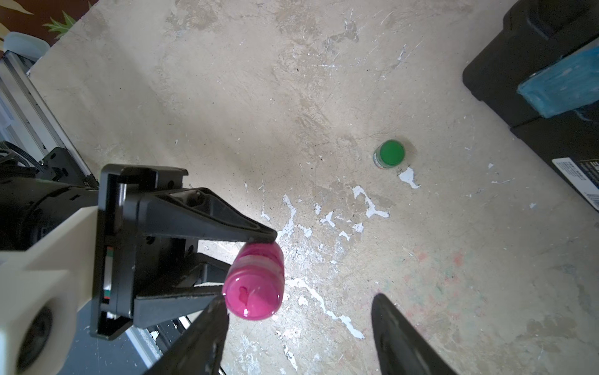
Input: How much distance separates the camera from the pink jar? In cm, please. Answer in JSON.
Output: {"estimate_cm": 11.1}
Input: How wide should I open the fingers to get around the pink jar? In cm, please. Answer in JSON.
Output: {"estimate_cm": 3.2}
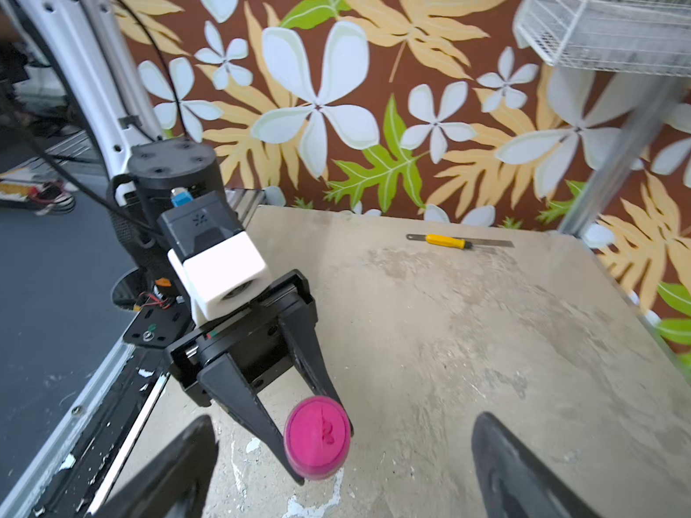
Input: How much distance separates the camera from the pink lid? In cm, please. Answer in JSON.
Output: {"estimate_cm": 14.4}
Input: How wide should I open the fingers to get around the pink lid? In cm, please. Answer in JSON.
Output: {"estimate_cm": 3.2}
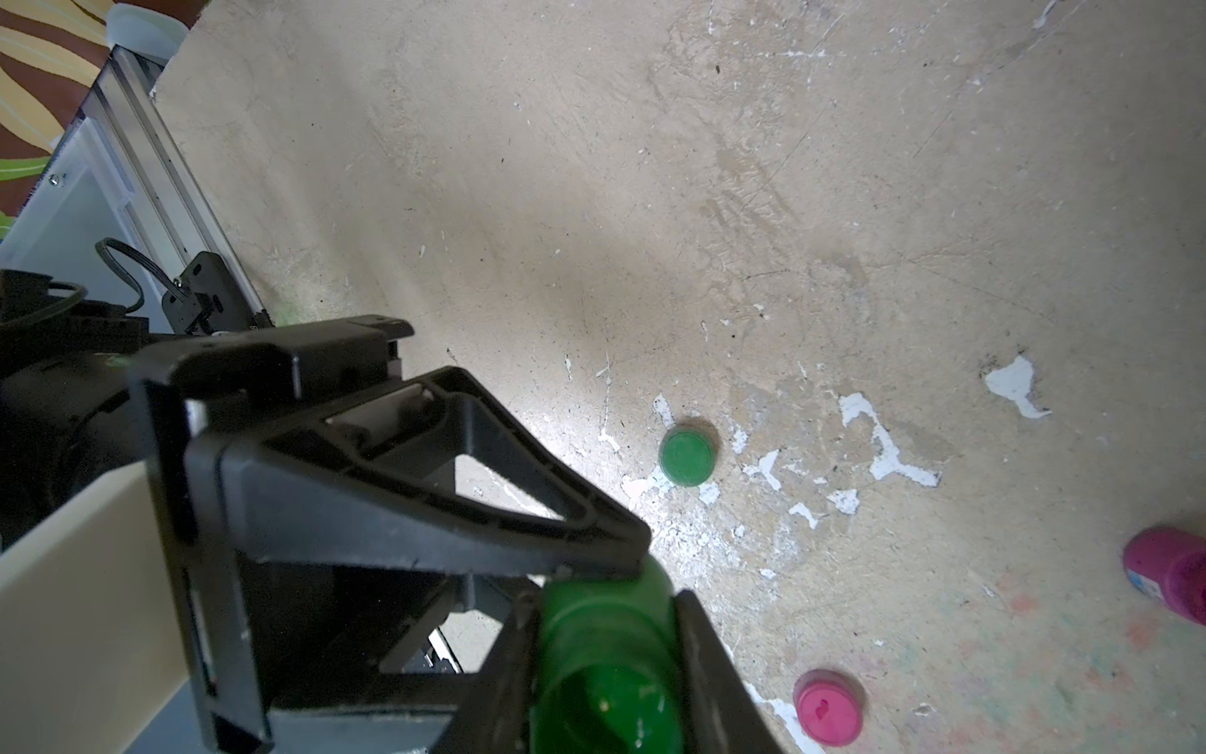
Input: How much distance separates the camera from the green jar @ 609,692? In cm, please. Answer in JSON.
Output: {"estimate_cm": 7.5}
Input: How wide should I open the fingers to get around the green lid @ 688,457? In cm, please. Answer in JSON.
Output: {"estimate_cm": 3.2}
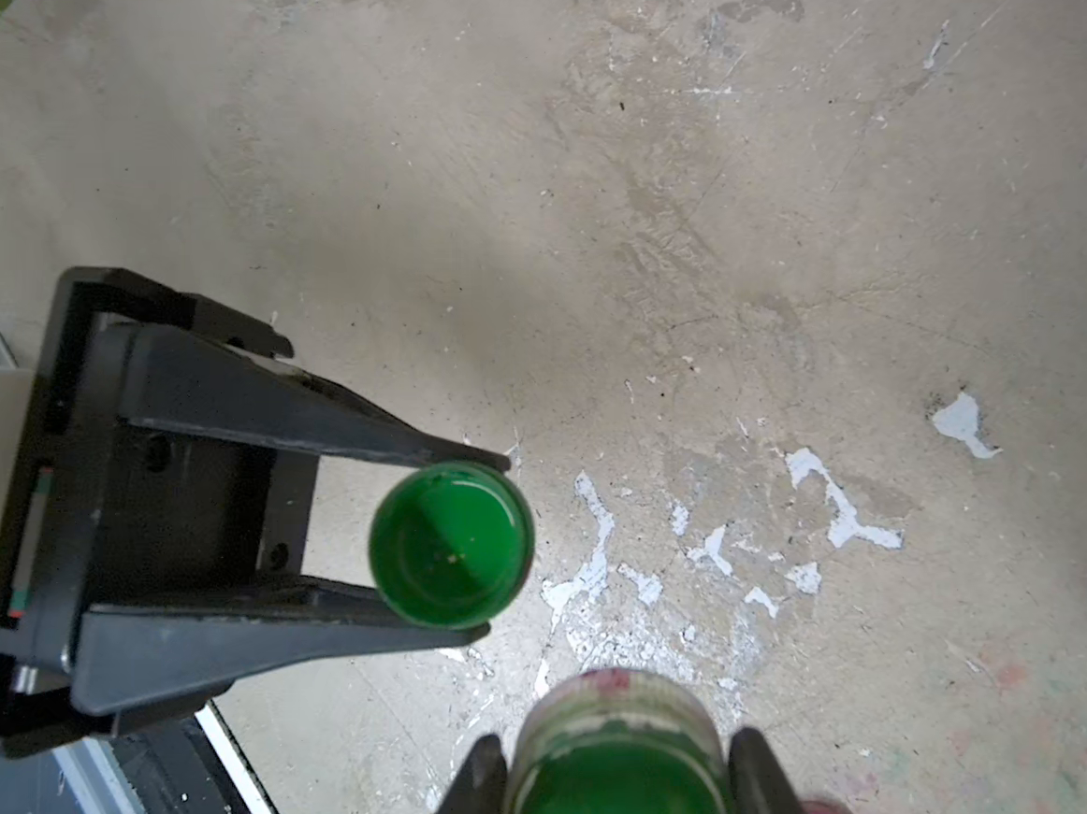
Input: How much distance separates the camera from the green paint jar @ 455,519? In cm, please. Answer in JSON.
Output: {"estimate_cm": 12.6}
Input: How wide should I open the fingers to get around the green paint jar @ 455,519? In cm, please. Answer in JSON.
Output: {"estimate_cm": 3.2}
